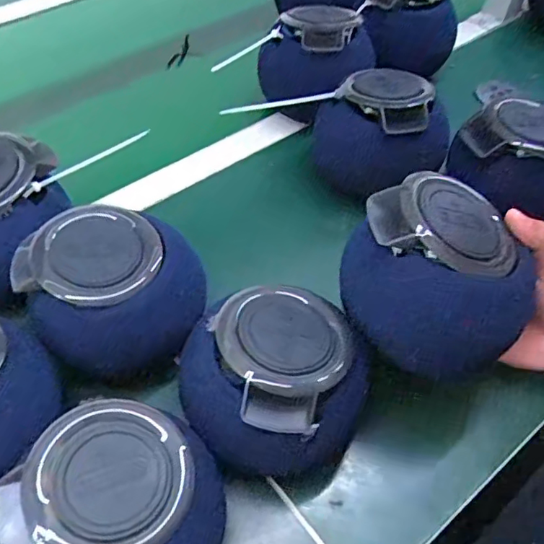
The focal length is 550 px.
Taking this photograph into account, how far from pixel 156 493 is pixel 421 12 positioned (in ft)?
2.057

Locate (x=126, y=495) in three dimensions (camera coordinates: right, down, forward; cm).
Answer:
(-8.1, 12.4, 30.5)

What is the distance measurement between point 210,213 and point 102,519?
358mm

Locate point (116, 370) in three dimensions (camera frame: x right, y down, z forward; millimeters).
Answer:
(-126, 80, 445)

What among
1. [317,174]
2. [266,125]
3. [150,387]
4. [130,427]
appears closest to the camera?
[130,427]

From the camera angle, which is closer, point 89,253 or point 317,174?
point 89,253

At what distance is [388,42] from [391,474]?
564 millimetres

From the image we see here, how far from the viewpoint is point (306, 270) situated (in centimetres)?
60.4

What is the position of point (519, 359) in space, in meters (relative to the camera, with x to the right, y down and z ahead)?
(0.197, 0.070, 0.437)

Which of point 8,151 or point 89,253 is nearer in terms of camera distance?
point 89,253

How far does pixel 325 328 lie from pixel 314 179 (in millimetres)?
265

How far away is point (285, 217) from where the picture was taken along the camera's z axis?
0.602 metres

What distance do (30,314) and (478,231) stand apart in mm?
336

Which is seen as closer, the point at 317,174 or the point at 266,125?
the point at 317,174

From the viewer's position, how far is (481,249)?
0.360 meters

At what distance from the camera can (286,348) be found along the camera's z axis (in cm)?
35.5

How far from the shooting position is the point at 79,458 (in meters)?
0.308

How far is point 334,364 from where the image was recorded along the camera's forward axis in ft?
1.155

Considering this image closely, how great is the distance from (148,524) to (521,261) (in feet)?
0.930

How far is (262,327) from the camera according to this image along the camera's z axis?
0.363 meters

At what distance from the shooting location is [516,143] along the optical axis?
0.484m

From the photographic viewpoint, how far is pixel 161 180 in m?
0.674

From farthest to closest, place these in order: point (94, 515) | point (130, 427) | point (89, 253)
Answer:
point (89, 253) > point (130, 427) > point (94, 515)
